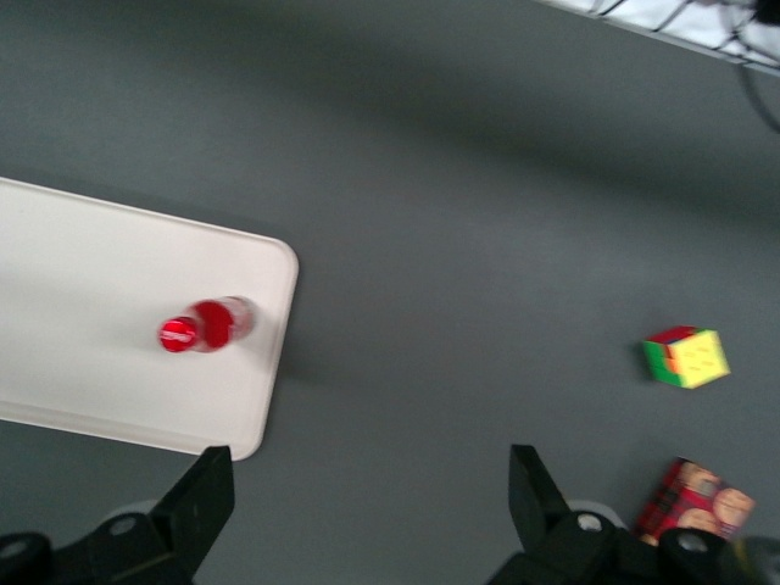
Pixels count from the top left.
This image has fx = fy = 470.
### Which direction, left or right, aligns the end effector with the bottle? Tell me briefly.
Left.

